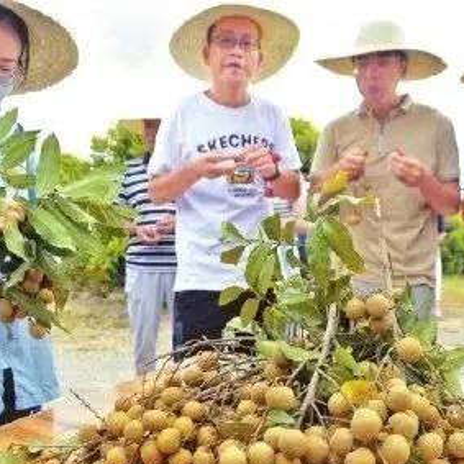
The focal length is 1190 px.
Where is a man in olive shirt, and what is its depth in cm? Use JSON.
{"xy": [391, 163], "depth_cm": 307.5}
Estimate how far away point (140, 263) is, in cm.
395.3
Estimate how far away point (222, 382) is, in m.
2.159
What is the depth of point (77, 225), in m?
2.264
